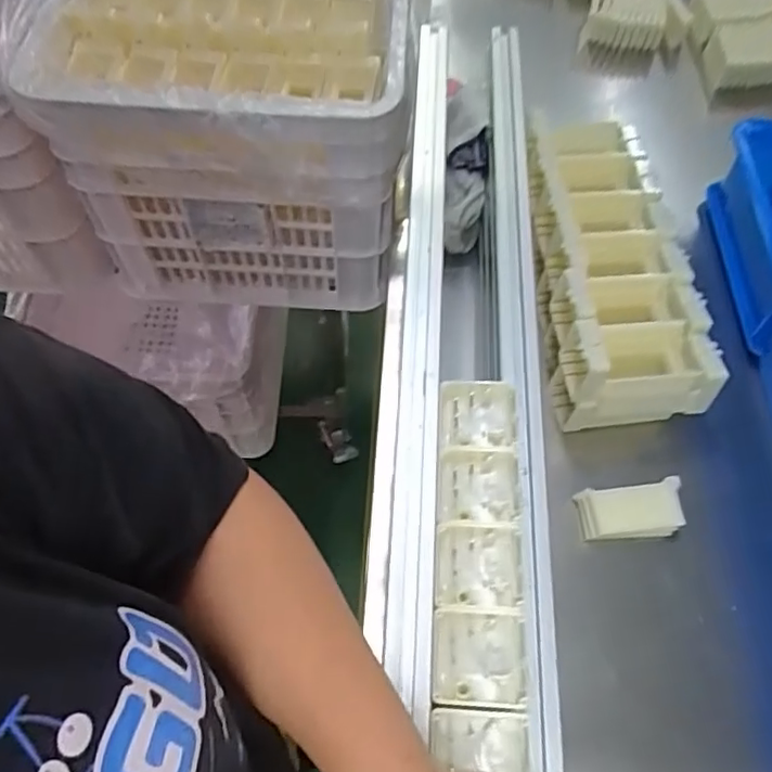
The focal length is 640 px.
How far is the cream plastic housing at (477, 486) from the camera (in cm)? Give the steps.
Opposite edges: (437, 486), (518, 486)
Real span ≈ 5.1 cm
Span in pixels = 518 − 437 = 81 px
Distance from the camera = focal length × real span / span in pixels = 640 × 5.1 / 81 = 40.3 cm
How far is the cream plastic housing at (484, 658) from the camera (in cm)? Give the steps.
Opposite edges: (477, 612), (477, 705)
Real span ≈ 5.3 cm
Span in pixels = 705 − 612 = 93 px
Distance from the camera = focal length × real span / span in pixels = 640 × 5.3 / 93 = 36.5 cm
